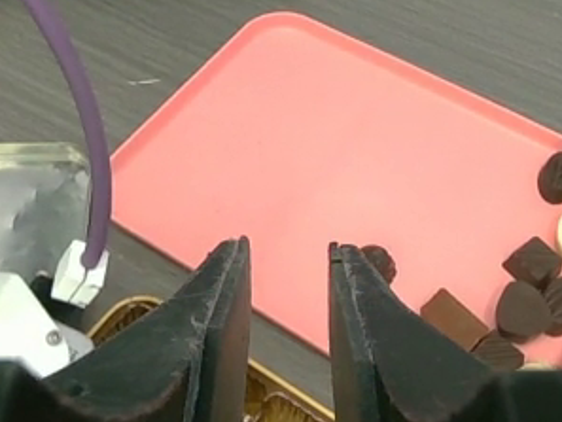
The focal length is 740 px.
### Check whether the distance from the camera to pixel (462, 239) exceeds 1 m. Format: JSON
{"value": false}

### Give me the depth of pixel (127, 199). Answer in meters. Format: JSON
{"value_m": 0.480}

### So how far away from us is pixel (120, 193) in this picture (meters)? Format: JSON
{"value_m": 0.481}

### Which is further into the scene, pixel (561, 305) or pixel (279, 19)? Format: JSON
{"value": "pixel (279, 19)"}

